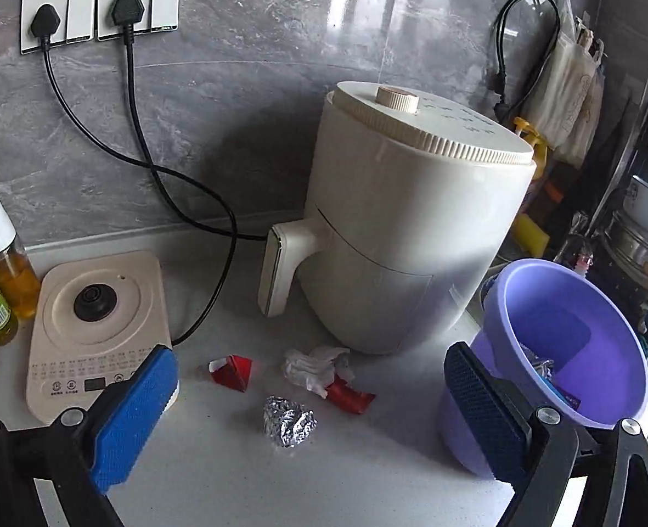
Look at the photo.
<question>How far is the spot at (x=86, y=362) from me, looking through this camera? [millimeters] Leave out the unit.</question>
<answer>269</answer>
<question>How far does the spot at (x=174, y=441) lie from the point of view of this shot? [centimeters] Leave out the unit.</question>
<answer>26.1</answer>
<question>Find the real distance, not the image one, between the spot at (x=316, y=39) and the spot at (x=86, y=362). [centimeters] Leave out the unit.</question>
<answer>43.4</answer>
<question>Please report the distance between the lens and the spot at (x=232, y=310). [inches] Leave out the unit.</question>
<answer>15.5</answer>
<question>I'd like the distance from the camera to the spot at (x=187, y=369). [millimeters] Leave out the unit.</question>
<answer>322</answer>
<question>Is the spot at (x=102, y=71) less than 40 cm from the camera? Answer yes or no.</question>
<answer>Yes</answer>
